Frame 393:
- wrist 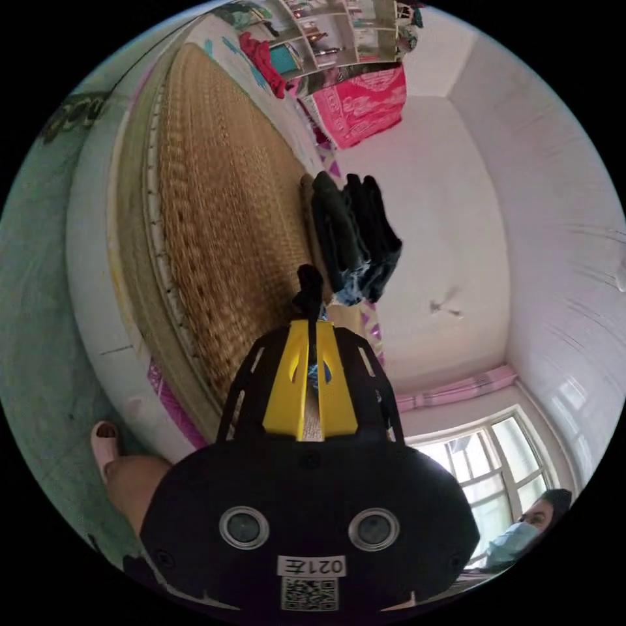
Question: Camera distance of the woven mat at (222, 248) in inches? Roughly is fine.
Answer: 8

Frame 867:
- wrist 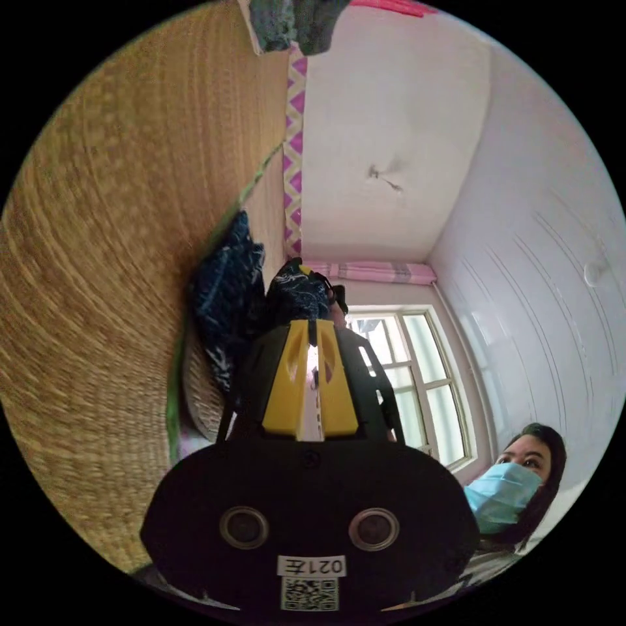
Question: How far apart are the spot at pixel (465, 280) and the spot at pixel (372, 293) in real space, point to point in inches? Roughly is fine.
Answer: 63

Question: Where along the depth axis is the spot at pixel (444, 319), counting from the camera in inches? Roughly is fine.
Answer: 108

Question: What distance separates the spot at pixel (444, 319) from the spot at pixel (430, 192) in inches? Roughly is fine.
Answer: 82

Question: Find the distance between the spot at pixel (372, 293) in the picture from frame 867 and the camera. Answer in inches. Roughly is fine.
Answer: 110

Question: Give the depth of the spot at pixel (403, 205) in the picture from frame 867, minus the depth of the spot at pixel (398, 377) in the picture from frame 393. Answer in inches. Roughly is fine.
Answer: -29

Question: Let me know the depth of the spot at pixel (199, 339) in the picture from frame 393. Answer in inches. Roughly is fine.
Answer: 6

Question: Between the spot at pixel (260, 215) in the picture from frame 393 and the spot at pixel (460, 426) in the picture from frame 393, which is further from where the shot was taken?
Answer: spot at pixel (460, 426) in the picture from frame 393

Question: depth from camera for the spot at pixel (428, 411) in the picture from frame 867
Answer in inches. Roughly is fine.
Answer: 83

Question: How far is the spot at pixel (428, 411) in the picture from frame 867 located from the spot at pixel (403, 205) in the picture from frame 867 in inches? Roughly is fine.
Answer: 118

